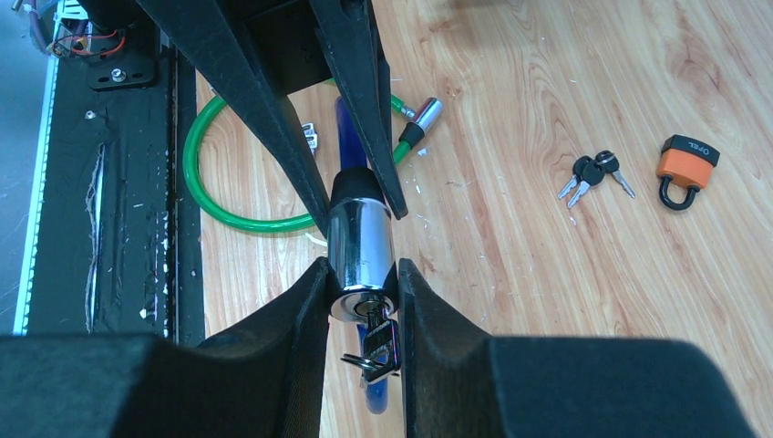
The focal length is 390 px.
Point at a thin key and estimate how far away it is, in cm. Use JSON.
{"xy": [592, 177], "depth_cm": 38.1}
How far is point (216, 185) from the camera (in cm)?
38.5
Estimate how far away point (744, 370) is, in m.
0.33
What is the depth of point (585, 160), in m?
0.39
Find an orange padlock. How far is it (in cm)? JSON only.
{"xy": [688, 155], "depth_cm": 37.8}
